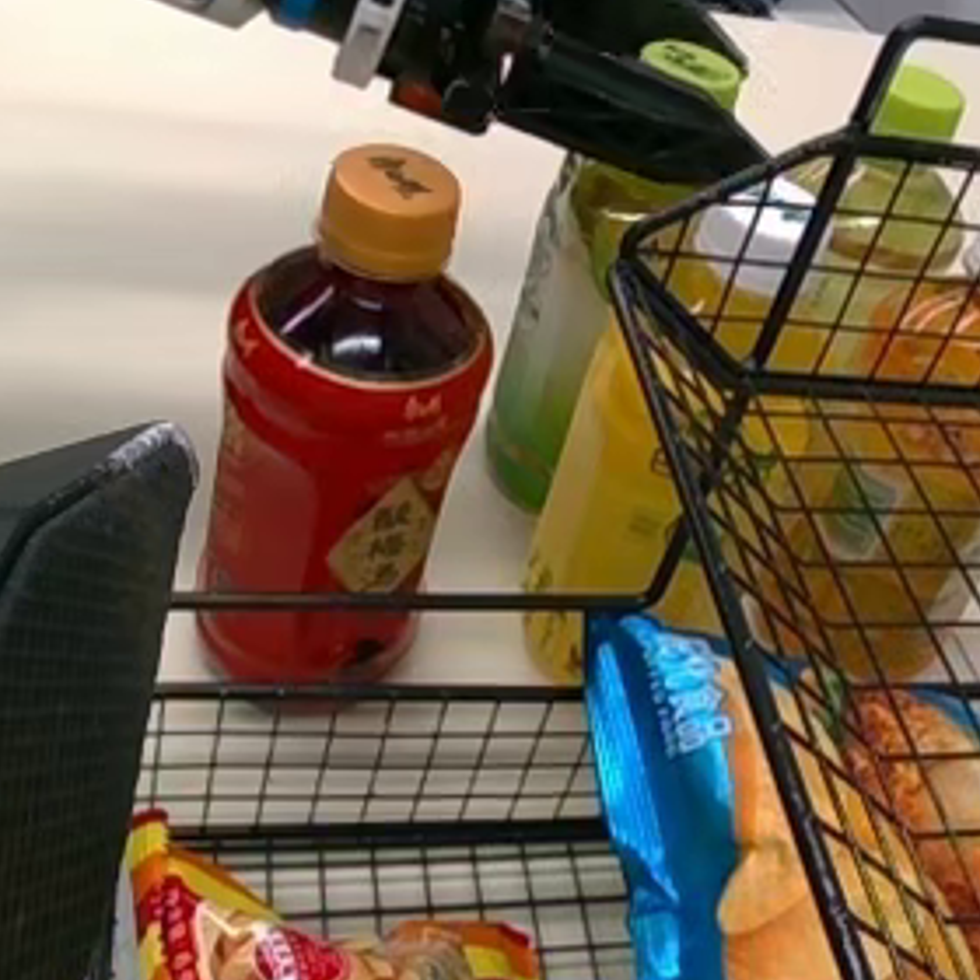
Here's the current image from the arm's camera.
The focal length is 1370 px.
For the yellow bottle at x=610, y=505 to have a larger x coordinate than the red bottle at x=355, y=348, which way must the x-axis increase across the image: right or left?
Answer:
right
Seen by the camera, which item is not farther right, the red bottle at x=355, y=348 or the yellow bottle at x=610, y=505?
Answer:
the red bottle
